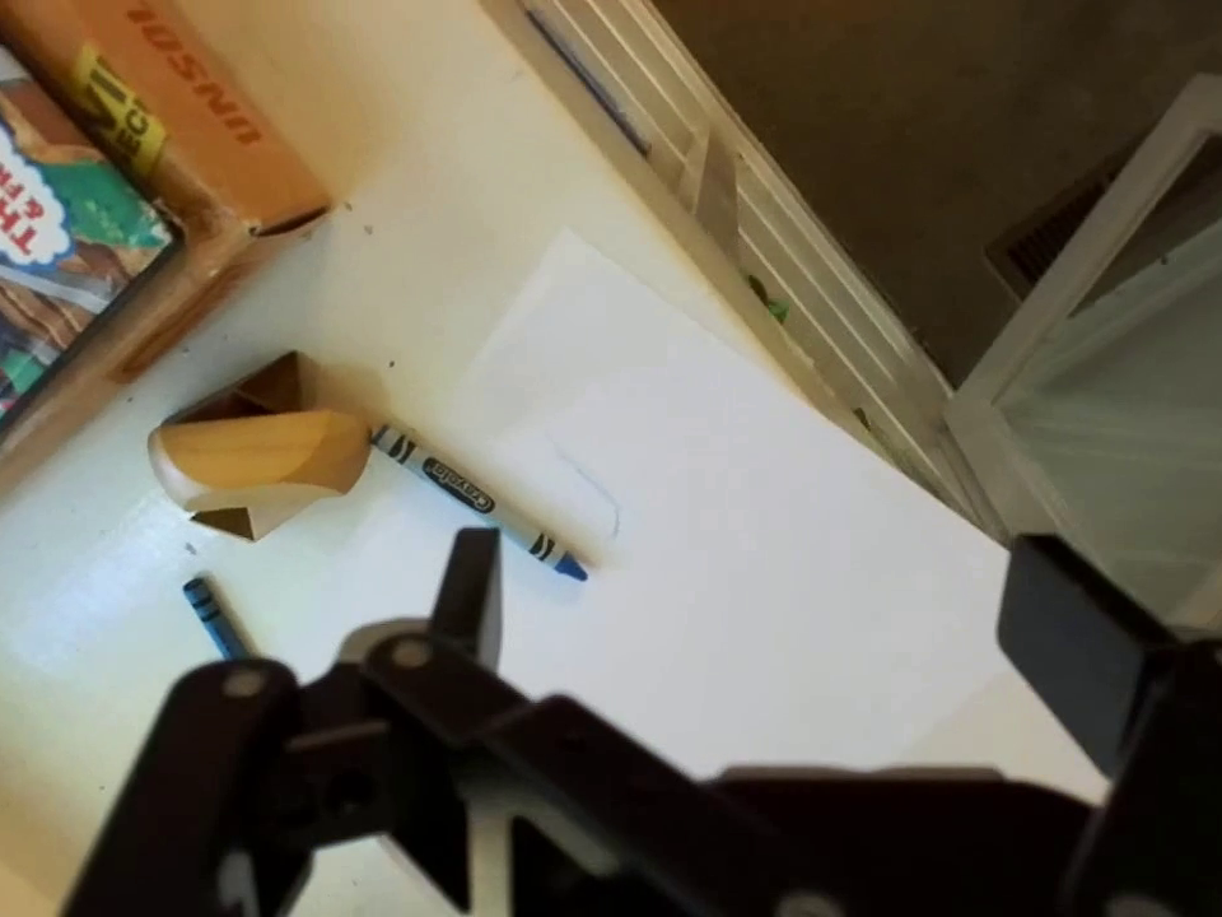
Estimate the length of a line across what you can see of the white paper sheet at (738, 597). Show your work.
Physical span: about 21.1 cm
Edge pixels: (457, 396), (926, 732)
Apparent span = sqrt((926 - 457)^2 + (732 - 396)^2) = 577 px
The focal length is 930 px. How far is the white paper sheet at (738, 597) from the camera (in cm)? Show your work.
Depth = focal length * physical span / apparent span = 930 * 21.1 / 577 = 34.0 cm
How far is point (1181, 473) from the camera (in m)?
0.889
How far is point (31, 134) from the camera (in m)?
0.239
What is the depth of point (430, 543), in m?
0.346
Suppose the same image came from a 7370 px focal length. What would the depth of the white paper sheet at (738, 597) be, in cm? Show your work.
Depth = focal length * physical span / apparent span = 7370 * 21.1 / 577 = 269.5 cm
